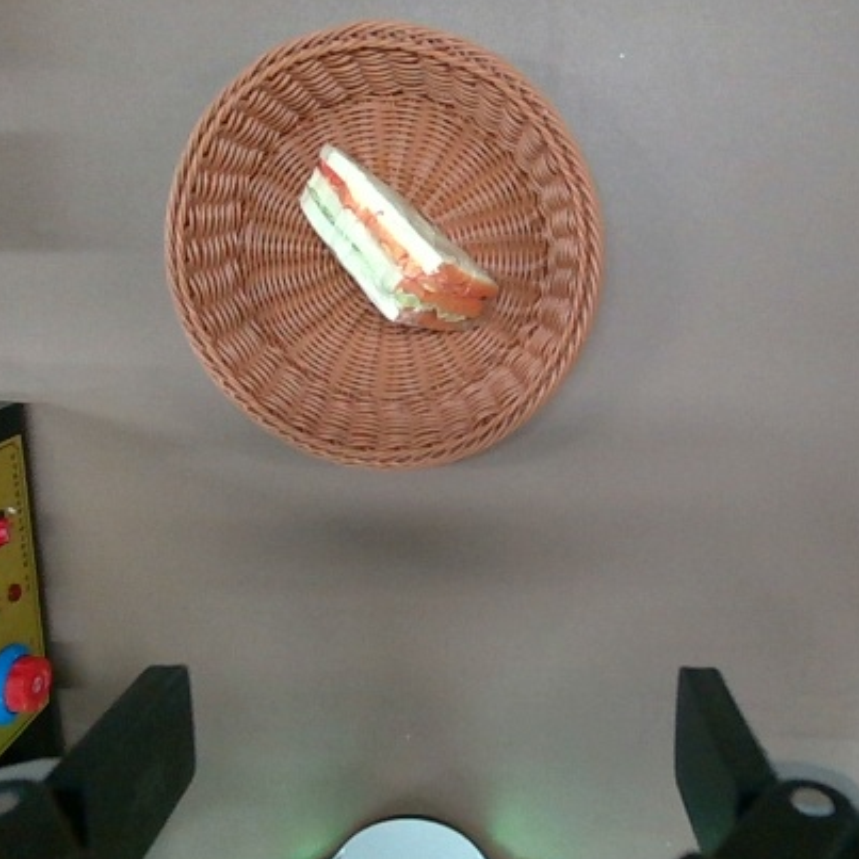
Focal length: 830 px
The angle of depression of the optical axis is 75 deg.
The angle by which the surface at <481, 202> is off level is 1 deg.
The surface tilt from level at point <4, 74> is 0 deg.
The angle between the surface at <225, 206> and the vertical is 36 deg.
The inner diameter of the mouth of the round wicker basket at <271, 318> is 10.9 inches.
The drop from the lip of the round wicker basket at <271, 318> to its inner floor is 1.8 inches.
